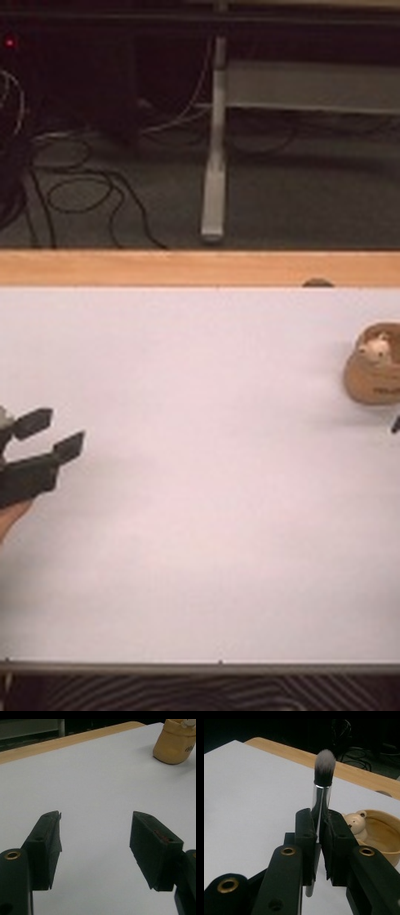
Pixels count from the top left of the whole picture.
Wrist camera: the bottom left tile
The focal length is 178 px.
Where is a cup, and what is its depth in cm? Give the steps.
Pixel: (178, 741)
Edges: (162, 731), (193, 745)
Apparent size = sqrt((193 - 162)^2 + (745 - 731)^2) = 34 px
Actual size: about 7.0 cm
Depth = focal length * actual size / apparent size = 178 * 7.0 / 34 = 36.6 cm
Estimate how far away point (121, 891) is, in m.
0.18
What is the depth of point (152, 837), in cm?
7.2
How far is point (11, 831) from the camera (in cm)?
23.6
